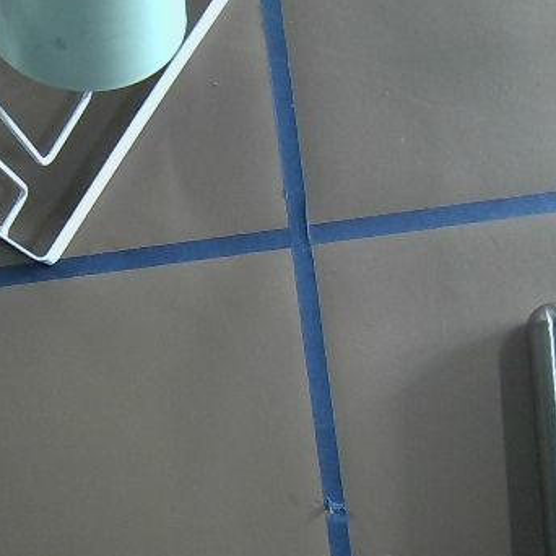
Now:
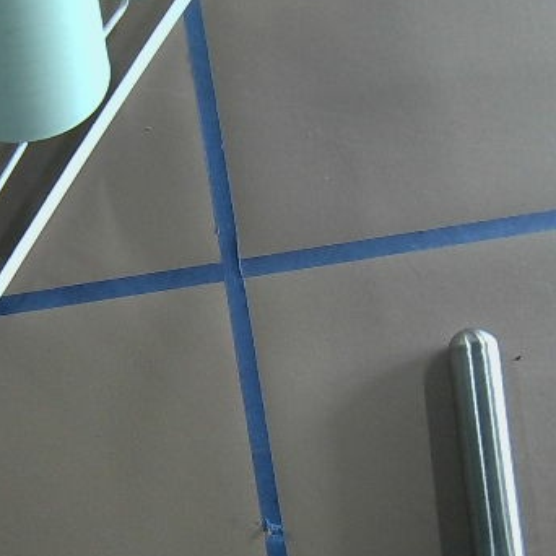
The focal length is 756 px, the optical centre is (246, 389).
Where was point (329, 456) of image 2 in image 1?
[396, 433]
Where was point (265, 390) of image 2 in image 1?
[331, 363]
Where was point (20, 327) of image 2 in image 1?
[78, 291]
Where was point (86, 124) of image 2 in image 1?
[157, 76]
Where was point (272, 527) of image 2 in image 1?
[334, 506]
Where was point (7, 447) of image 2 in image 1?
[62, 415]
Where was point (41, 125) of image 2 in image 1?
[117, 73]
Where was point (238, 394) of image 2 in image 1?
[302, 366]
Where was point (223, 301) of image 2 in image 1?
[289, 269]
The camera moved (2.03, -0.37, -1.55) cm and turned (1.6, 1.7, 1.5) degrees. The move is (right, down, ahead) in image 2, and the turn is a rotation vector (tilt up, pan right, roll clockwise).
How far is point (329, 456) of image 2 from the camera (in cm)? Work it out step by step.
Same point in image 1: (396, 433)
Lens distortion: small
With the camera's turn undone = (396, 433) rotated by (-1.6, -1.7, -1.5) degrees = (374, 450)
Shift in x = 374 - 329 = 45 px
Pixels from centre = 374 - 246 = 128 px
Depth = (focal length · move right - pixels from centre · move ahead) / shift = (756 · 2.03 - 128 · (-1.55)) / 45 = (1534.68 - (-198.4)) / 45 = 1733.08 / 45 = 38.5 cm
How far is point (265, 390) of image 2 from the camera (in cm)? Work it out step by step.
Same point in image 1: (331, 363)
Lens distortion: small
With the camera's turn undone = (331, 363) rotated by (-1.6, -1.7, -1.5) degrees = (308, 382)
Shift in x = 308 - 265 = 43 px
Pixels from centre = 308 - 246 = 62 px
Depth = (focal length · move right - pixels from centre · move ahead) / shift = (756 · 2.03 - 62 · (-1.55)) / 43 = (1534.68 - (-96.1)) / 43 = 1630.78 / 43 = 37.9 cm
